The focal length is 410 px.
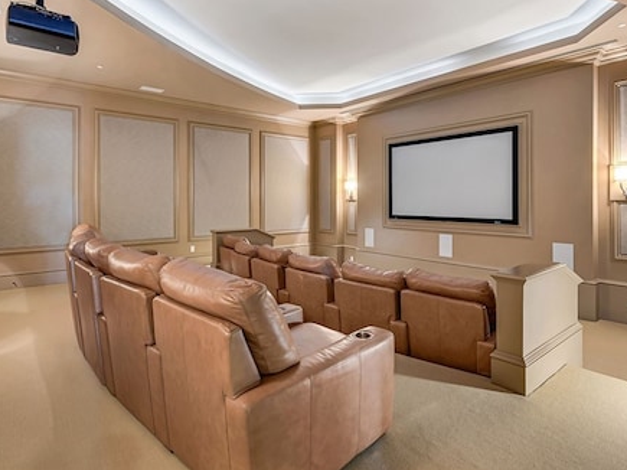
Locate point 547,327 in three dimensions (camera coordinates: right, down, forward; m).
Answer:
(1.59, 0.63, 2.72)

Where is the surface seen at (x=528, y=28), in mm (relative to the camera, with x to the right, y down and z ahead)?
(2403, -2304, 4486)

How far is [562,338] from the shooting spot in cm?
288

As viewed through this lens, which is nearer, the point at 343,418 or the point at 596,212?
the point at 343,418

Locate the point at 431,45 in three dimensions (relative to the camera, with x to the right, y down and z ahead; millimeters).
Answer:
(1474, -2344, 5051)

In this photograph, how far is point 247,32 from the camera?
4813 millimetres

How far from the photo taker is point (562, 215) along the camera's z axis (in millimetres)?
4681

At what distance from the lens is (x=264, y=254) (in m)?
4.29

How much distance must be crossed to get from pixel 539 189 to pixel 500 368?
309 cm

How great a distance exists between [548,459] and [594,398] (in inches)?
32.8

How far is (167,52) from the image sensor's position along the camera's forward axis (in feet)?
15.6

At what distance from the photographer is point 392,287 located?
9.99 feet

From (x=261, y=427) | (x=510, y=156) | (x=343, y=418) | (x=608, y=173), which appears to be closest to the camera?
(x=261, y=427)

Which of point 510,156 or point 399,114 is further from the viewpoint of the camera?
point 399,114

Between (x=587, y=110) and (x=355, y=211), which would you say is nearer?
(x=587, y=110)

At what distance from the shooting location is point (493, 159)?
210 inches

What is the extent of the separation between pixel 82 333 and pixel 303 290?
68.9 inches

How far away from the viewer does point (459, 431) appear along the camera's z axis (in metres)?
2.17

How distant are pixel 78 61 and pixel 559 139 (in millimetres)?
5806

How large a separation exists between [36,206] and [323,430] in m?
5.91

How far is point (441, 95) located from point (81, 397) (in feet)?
18.1

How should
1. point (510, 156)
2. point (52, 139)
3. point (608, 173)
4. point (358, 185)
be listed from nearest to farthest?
point (608, 173) → point (510, 156) → point (52, 139) → point (358, 185)

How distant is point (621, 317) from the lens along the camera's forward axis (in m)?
4.32
